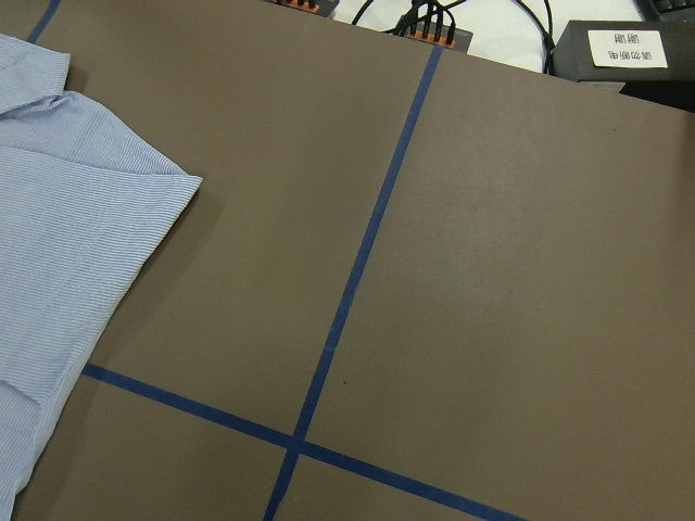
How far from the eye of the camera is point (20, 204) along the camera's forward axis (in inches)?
17.98

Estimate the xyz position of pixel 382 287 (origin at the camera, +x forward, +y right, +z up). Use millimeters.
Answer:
(430, 29, -24)

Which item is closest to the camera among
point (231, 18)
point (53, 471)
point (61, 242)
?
point (53, 471)

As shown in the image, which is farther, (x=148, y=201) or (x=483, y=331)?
(x=148, y=201)

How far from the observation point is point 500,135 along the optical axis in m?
0.475

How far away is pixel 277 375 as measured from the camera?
40.7 centimetres

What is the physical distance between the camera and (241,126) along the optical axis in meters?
0.481

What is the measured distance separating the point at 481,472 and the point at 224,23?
0.487m

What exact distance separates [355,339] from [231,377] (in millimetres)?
105

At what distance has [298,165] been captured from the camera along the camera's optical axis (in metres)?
0.467

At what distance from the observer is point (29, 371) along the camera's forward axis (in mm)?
402

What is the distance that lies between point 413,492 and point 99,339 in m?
0.282

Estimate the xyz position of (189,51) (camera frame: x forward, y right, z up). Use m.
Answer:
(0.508, -0.161, 0.210)

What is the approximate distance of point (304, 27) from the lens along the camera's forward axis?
516 millimetres

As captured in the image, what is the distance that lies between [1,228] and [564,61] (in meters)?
0.605

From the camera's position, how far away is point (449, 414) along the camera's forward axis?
1.303 ft

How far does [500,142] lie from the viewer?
1.552 feet

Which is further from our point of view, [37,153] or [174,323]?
[37,153]

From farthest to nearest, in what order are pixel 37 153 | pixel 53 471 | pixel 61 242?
pixel 37 153 → pixel 61 242 → pixel 53 471

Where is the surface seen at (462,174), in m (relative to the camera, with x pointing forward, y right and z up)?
(0.463, 0.104, 0.078)

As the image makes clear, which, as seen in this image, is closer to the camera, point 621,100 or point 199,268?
point 199,268

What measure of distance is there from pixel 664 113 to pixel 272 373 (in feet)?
1.446

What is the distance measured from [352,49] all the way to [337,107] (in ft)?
0.232
